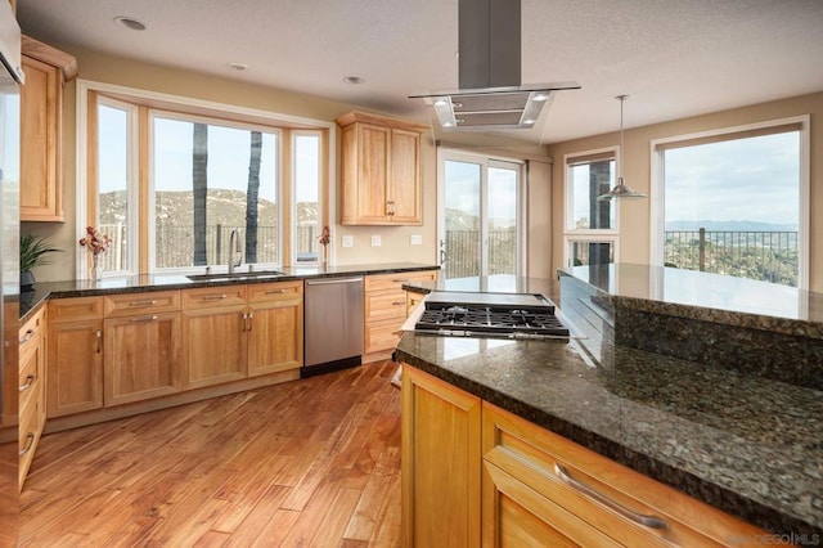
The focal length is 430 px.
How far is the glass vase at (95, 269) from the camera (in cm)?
309.0
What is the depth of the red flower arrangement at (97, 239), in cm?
304.7
